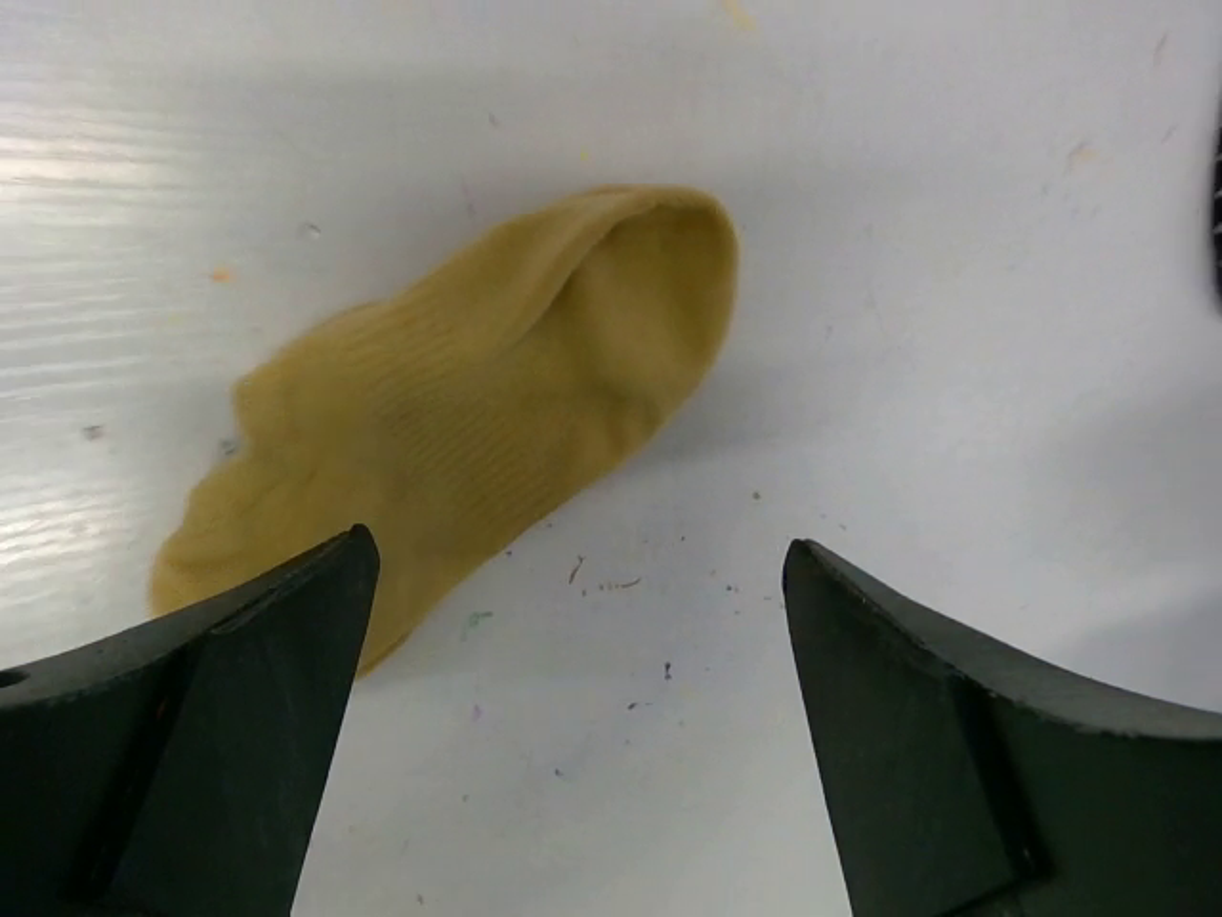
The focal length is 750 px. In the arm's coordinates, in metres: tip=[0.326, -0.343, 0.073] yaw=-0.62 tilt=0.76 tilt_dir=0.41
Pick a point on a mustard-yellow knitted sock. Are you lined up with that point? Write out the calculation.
Mustard-yellow knitted sock: pixel (443, 411)
Going straight down, the gripper lands at: (505, 491)
Gap right in the image ≈ -0.016 m
Gap up in the image ≈ 0.022 m
Image right, in the arm's axes = (cos(yaw), sin(yaw)) = (cos(-0.62), sin(-0.62)) = (0.814, -0.581)
Image up, in the arm's axes = (-sin(yaw), cos(yaw)) = (0.581, 0.814)
Move = gap right × image right + gap up × image up = -0.016 × (0.814, -0.581) + 0.022 × (0.581, 0.814) = (0.000, 0.027) m
New position = tip + move = (0.326, -0.343) + (0.000, 0.027) = (0.326, -0.316) m
Distance to move = √(0.000² + 0.027²) = 0.027 m
Lined up (within 0.02 m)? 0.027 ≥ 0.02, so no
